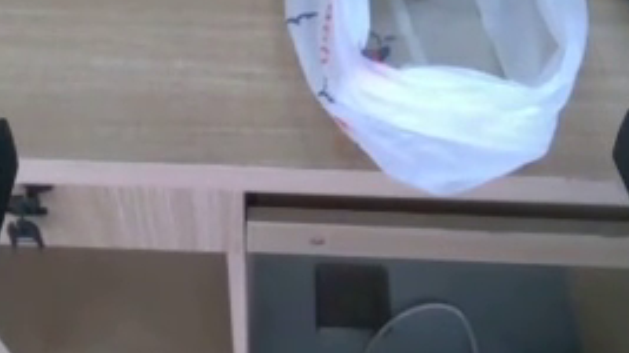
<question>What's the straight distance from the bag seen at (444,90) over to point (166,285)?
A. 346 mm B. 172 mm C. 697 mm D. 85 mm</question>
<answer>C</answer>
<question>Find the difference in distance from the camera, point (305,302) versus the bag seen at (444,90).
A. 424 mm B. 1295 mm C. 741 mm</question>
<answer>C</answer>
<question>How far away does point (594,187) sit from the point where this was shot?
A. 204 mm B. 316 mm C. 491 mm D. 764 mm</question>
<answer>C</answer>
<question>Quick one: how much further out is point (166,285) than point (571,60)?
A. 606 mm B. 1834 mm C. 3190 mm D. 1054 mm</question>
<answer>A</answer>
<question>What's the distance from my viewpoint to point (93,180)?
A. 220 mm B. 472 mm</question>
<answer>B</answer>
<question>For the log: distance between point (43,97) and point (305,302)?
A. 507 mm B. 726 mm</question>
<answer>B</answer>
